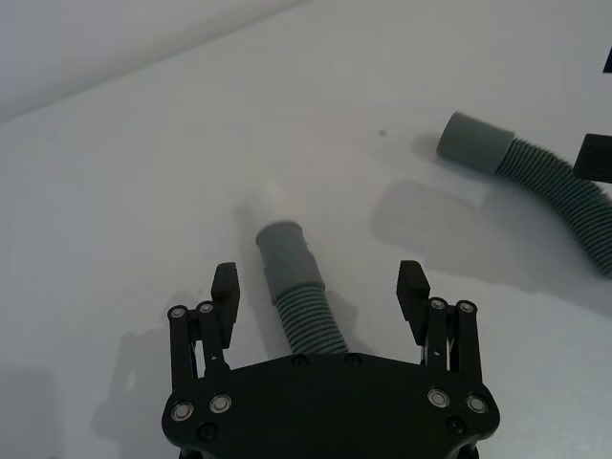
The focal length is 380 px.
Query: Of the spot at [214, 342] and the spot at [593, 77], which has the smaller depth?
Result: spot at [214, 342]
Query: Which has the larger depth value, the spot at [382, 15] or the spot at [74, 152]?
Result: spot at [382, 15]
Query: Depth reading at the spot at [549, 104]? Measure in m.
Result: 0.324
Query: depth of the spot at [401, 382]
Measure in m.
Result: 0.101
Query: I'm wondering how far the spot at [382, 15] is from the spot at [549, 104]. Measure in m.
Result: 0.173
Query: Let me know the depth of the spot at [251, 425]. Measure in m.
Result: 0.091
Query: If you measured straight from the spot at [74, 152] to the spot at [214, 342] with a ruler, what would you get? Measure in m.
Result: 0.165
Query: How far from the spot at [251, 425] is the spot at [593, 77]? Measure in m.
Result: 0.443
